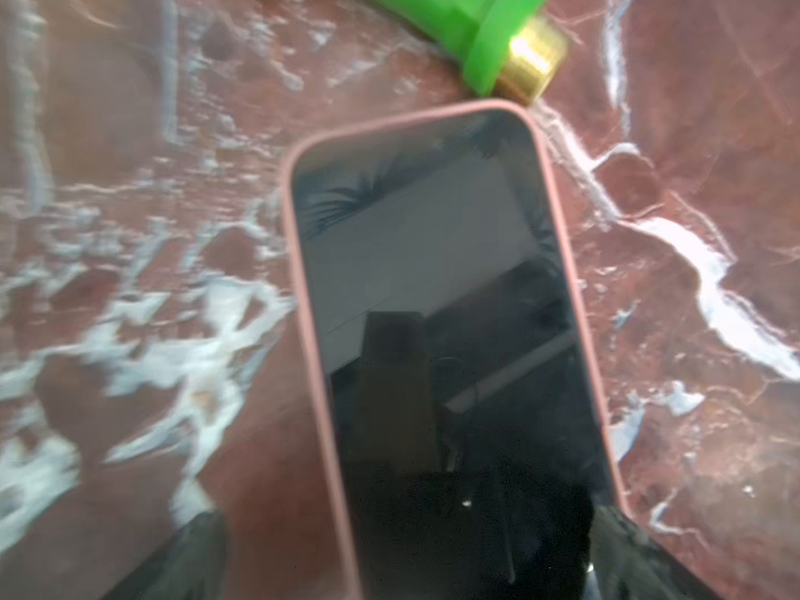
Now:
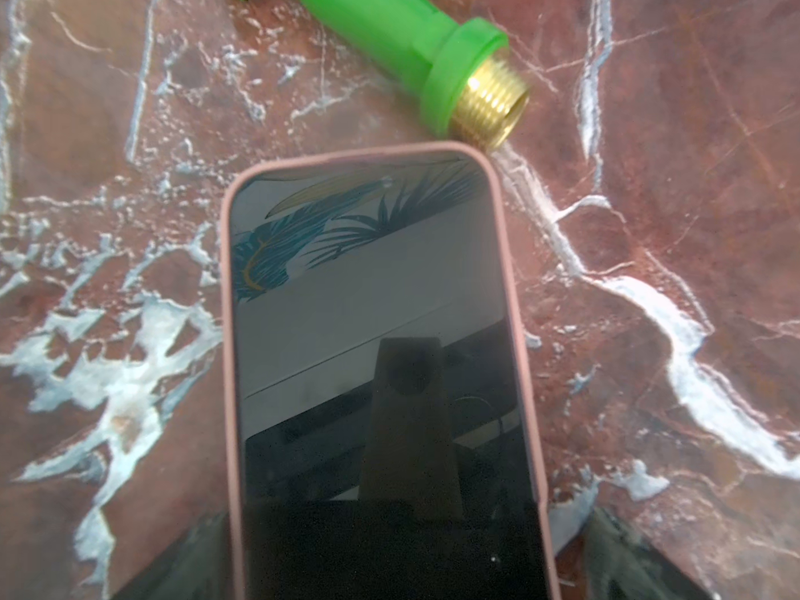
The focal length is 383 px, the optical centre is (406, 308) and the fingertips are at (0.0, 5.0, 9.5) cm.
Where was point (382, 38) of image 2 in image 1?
out of view
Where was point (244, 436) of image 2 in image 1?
[330, 395]
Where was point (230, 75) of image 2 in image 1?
[261, 46]
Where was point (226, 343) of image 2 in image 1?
[301, 311]
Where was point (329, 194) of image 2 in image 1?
[382, 159]
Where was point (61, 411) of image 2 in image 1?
[140, 393]
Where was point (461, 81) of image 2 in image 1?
[509, 40]
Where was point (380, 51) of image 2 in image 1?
[419, 12]
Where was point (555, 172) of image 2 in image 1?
[586, 123]
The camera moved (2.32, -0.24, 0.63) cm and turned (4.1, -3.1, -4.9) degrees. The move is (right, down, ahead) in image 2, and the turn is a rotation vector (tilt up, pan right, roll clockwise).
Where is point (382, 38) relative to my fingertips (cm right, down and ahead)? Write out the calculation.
In image 1: out of view, so can't triangulate
Depth ≈ 10.3 cm
Right of the camera ≈ -0.6 cm
Down from the camera ≈ -6.8 cm
From the fingertips = (right, down, depth) - fingertips = (-0.6, -6.8, 10.3) - (0.0, 5.0, 9.5) = (-0.6, -11.8, 0.8) cm
Is that point where the fingertips would close? no
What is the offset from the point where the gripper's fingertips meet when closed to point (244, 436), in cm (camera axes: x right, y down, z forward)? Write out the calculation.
In image 1: (330, 395)
Lens distortion: small
With the camera's turn undone = (330, 395) rotated by (-4.1, 3.1, 4.9) degrees = (342, 417)
Disparity in x = 342 - 244 = 98 px
Pixels from centre = 342 - 406 = -64 px
Depth = (focal length × move right - pixels from centre × move ahead) / disparity = (383 × 2.32 - (-64) × 0.63) / 98 = (888.56 - (-40.32)) / 98 = 928.88 / 98 = 9.5 cm
Right of the camera ≈ -4.0 cm
Down from the camera ≈ 3.0 cm
From the fingertips = (right, down, depth) - fingertips = (-4.0, 3.0, 9.5) - (0.0, 5.0, 9.5) = (-4.0, -2.0, 0.0) cm
Is that point where the fingertips would close? no
